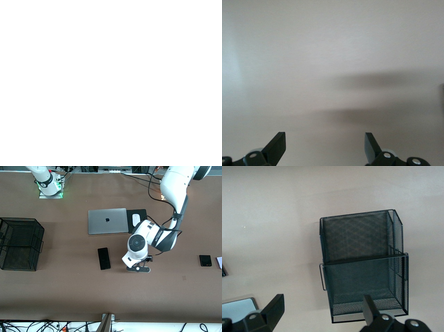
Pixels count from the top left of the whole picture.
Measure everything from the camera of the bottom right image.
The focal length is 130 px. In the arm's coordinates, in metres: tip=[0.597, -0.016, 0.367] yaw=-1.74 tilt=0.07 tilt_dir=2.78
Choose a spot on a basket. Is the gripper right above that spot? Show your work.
Basket: pixel (360, 270)
Where the gripper would land: (331, 247)
Error right in the image ~ 0.118 m
Error up in the image ~ -0.096 m
Image right, in the arm's axes = (cos(yaw), sin(yaw)) = (cos(-1.74), sin(-1.74)) = (-0.168, -0.986)
Image up, in the arm's axes = (-sin(yaw), cos(yaw)) = (0.986, -0.168)
Move = error right * image right + error up * image up = 0.118 * (-0.168, -0.986) + (-0.096) * (0.986, -0.168) = (-0.114, -0.100) m
Target = tip + move = (0.597, -0.016) + (-0.114, -0.100) = (0.483, -0.116) m
Distance to move = sqrt((-0.114)**2 + (-0.100)**2) = 0.152 m
Lined up (within 0.02 m)? 0.152 >= 0.02, so no
